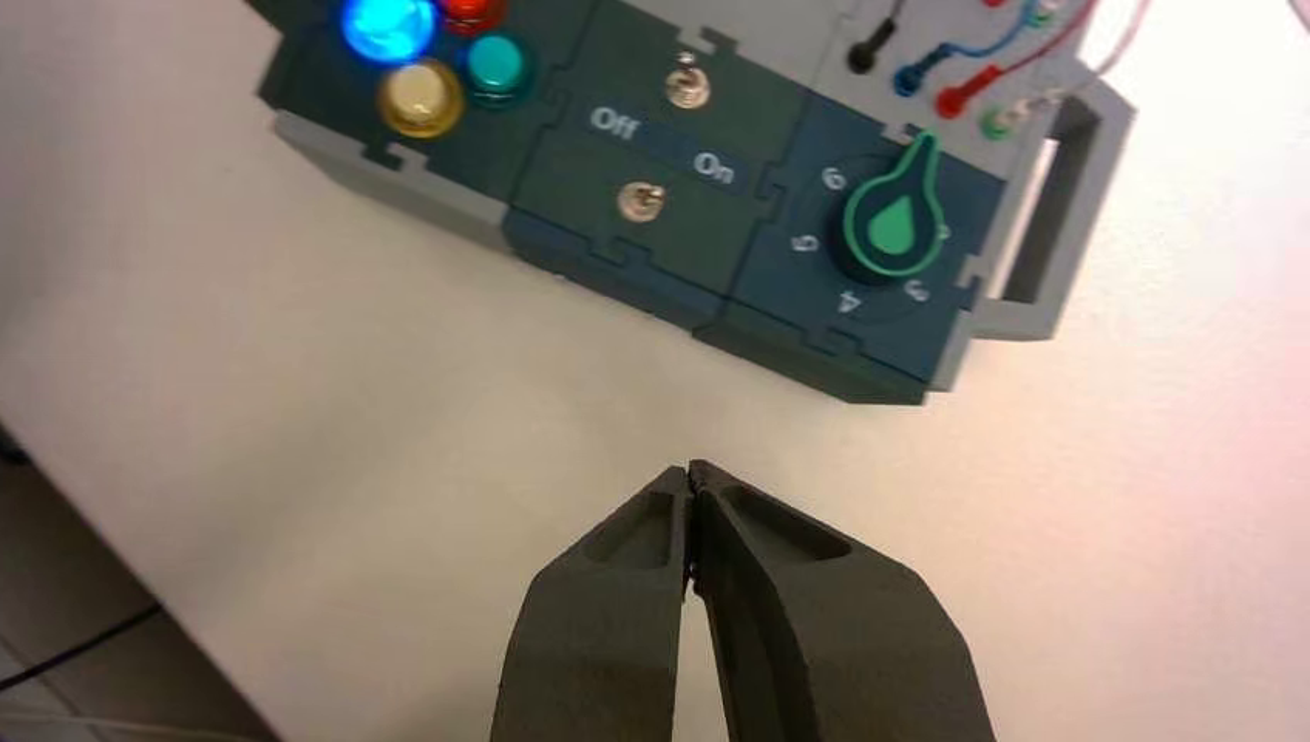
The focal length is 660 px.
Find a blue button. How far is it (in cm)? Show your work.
Location: (397, 39)
Edges: (343, 31), (433, 31)
Apparent size = 433 − 343 = 90 px
Physical size ≈ 3.4 cm
Distance = focal length × physical size / apparent size = 660 × 3.4 / 90 = 24.9 cm
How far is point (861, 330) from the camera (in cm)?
28.6
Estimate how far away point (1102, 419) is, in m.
0.39
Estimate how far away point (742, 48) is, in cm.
28.3
